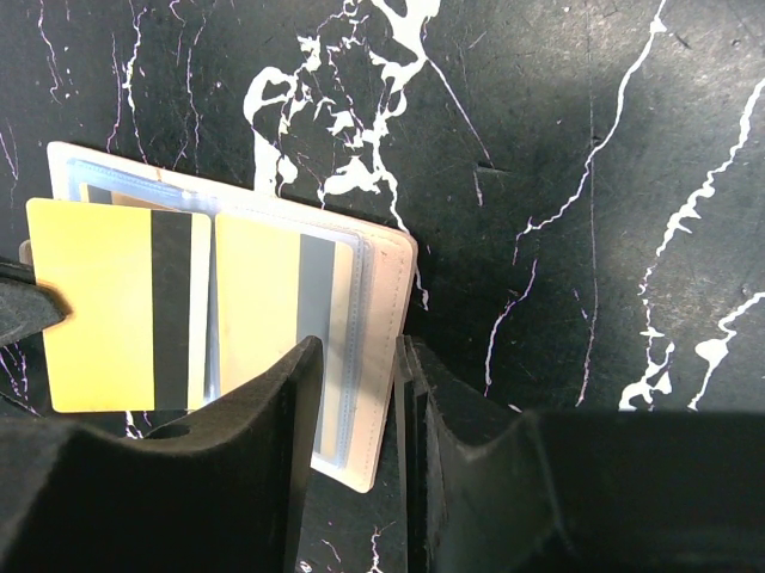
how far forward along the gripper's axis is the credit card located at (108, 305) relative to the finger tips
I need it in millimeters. about 20 millimeters
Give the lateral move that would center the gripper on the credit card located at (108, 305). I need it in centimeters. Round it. 9 centimeters to the left
